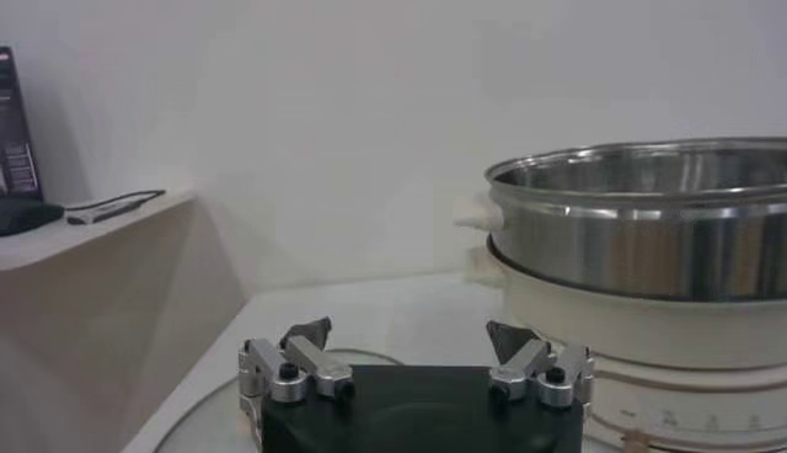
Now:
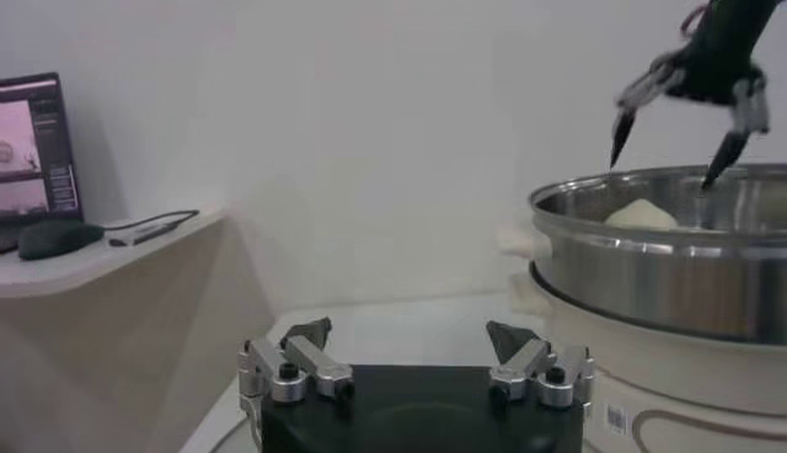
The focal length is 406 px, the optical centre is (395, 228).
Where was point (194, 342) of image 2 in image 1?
[165, 326]
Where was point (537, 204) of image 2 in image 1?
[495, 178]
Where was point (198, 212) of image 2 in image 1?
[164, 192]
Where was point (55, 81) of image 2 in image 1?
[8, 57]
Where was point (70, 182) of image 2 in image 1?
[28, 162]
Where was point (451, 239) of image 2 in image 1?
[422, 219]
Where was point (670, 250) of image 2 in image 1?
[615, 215]
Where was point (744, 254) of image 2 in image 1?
[683, 215]
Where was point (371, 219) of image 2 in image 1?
[342, 199]
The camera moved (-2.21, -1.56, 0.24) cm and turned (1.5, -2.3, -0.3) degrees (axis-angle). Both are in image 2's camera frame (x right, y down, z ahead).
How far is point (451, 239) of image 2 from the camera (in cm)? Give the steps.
Same point in image 1: (422, 219)
Lens distortion: small
Corrected for the turn = (422, 219) rotated by (-1.5, 2.3, 0.3) degrees = (438, 230)
Parallax in x = 438 - 451 = -13 px
Pixels from centre = 438 - 395 = 43 px
Depth = (focal length × move right - pixels from centre × move ahead) / parallax = (406 × (-2.21) - 43 × 0.24) / (-13) = (-897.26 - 10.32) / (-13) = -907.58 / (-13) = 69.8 cm
